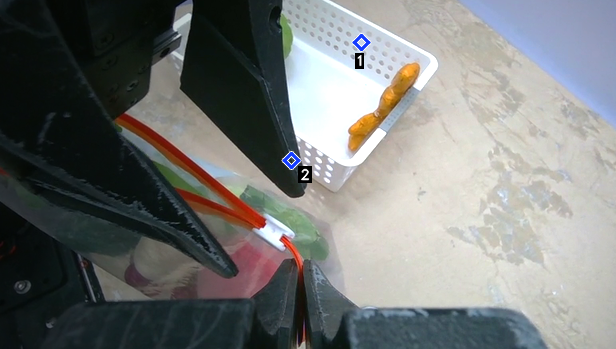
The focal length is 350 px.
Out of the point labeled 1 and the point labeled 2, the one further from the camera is the point labeled 1.
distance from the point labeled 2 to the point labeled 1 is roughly 15.5 in
